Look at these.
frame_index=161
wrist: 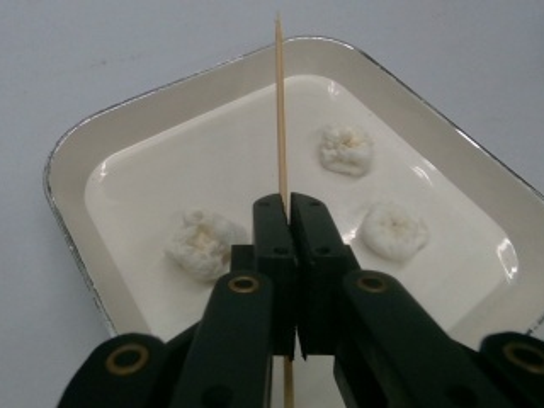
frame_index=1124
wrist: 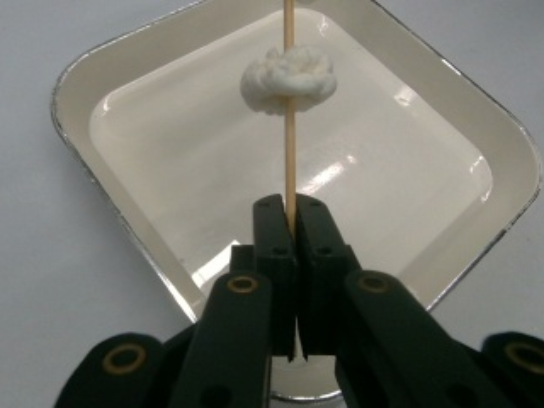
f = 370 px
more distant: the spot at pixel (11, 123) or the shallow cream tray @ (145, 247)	the spot at pixel (11, 123)
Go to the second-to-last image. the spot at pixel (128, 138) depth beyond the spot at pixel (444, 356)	99 millimeters
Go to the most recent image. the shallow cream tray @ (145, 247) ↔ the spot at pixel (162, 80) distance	82 millimeters
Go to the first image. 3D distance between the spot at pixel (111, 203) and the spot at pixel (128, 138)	30 millimeters
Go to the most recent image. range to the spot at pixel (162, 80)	158 millimeters
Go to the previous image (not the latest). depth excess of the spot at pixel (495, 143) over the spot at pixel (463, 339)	58 millimeters
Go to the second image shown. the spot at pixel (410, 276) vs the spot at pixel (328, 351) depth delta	63 millimeters
